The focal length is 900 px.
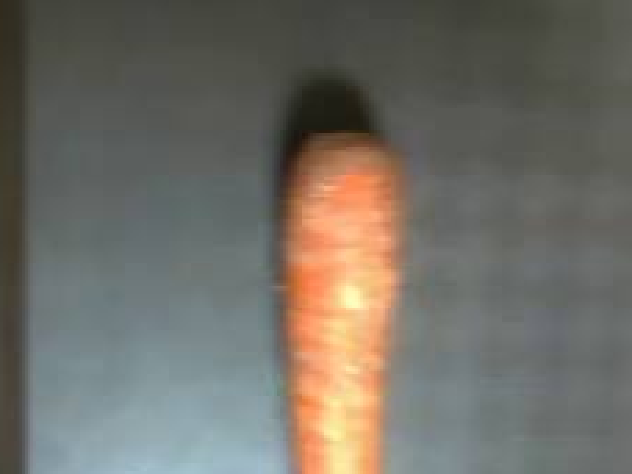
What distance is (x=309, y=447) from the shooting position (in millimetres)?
212

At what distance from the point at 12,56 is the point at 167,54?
0.034m

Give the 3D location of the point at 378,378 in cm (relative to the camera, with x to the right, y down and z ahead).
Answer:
(1.5, 3.3, 20.9)

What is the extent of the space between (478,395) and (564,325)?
0.029m

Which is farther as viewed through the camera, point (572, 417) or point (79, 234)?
point (572, 417)

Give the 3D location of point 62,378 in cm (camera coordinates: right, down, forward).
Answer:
(-6.0, 3.4, 21.4)

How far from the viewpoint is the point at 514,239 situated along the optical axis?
0.753ft

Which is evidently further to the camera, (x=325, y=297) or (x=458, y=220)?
(x=458, y=220)

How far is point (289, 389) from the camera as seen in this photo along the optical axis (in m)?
0.215

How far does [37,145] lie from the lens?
0.679 feet

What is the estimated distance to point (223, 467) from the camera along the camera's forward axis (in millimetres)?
223

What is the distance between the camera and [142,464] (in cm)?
21.9

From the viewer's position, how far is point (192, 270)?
21.6 cm

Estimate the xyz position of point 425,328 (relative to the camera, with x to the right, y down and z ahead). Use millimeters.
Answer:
(28, 24, 228)

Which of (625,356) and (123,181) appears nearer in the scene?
(123,181)

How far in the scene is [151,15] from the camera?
20.8cm

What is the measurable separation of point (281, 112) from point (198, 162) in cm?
2.3

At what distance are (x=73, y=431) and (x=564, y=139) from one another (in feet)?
0.463

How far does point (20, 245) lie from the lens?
8.22 inches

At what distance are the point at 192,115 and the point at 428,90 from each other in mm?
57

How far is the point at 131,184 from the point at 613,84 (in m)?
0.122
